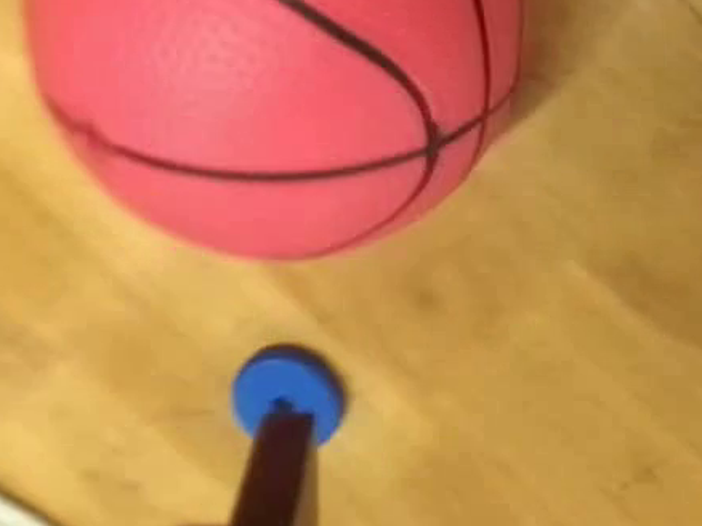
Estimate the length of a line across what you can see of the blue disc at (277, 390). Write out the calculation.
Physical size ~ 3.8 cm
Edge pixels: (233, 384), (345, 401)
Apparent size = sqrt((345 - 233)**2 + (401 - 384)**2) = 113 px
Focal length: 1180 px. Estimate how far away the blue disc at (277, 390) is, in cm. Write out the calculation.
Distance = focal length * physical size / apparent size = 1180 * 3.8 / 113 = 39.7 cm
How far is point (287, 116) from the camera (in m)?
0.227
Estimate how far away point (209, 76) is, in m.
0.223
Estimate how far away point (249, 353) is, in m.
0.399
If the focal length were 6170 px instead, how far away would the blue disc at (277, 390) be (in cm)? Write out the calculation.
Distance = focal length * physical size / apparent size = 6170 * 3.8 / 113 = 207.5 cm
